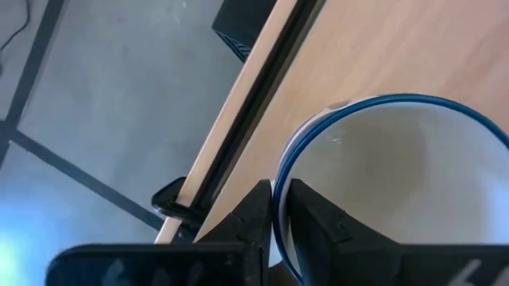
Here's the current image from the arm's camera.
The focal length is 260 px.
Can you tell how far the blue lip is from the camera? Measure in mm. around 98 mm
How far do I need to slide sideways to line up with the blue lip? Measure in mm. right by 47 mm
on the wrist cam picture how far up or down is the blue lip from where the fingers aim
Measure in mm. up by 39 mm
